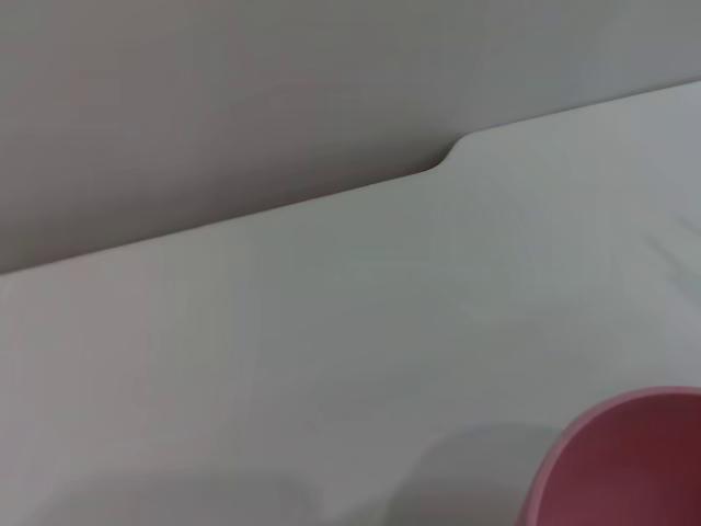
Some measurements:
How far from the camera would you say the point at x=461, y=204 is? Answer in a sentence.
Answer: Along the camera's viewing axis, the point at x=461, y=204 is 421 mm out.
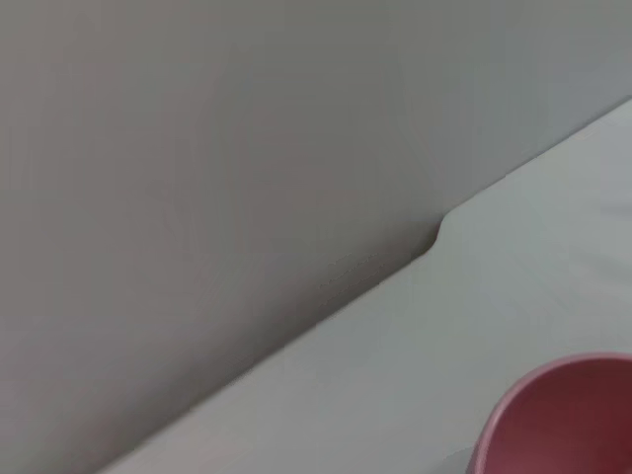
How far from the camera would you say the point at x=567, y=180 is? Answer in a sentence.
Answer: Along the camera's viewing axis, the point at x=567, y=180 is 532 mm out.
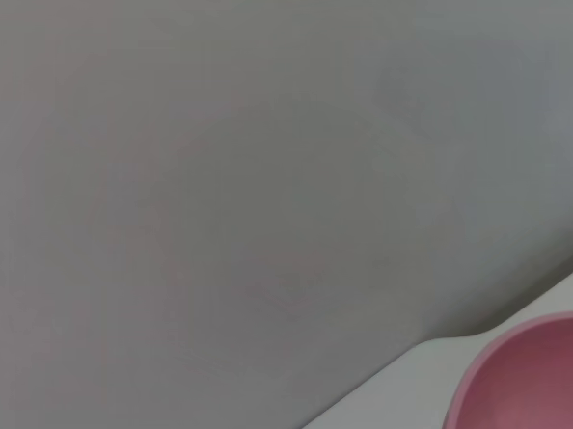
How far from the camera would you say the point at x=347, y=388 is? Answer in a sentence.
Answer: Along the camera's viewing axis, the point at x=347, y=388 is 447 mm out.
